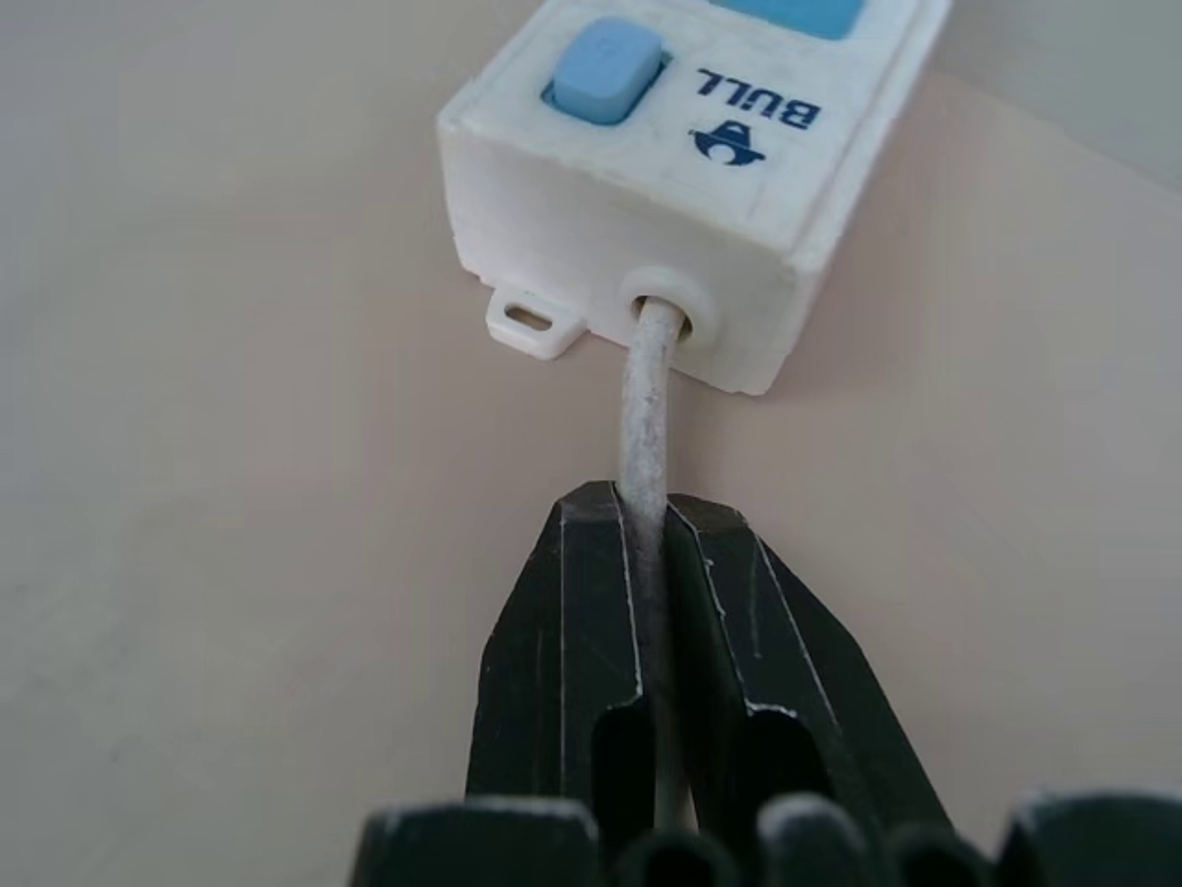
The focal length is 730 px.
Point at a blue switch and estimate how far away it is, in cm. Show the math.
Pixel: (603, 69)
Edge pixels: (569, 46), (641, 95)
Apparent size = √((641 - 569)² + (95 - 46)²) = 87 px
Physical size ≈ 1.4 cm
Depth = focal length · physical size / apparent size = 730 · 1.4 / 87 = 11.7 cm
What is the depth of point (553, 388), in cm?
13.5
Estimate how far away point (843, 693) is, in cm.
6.2
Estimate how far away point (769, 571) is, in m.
0.07
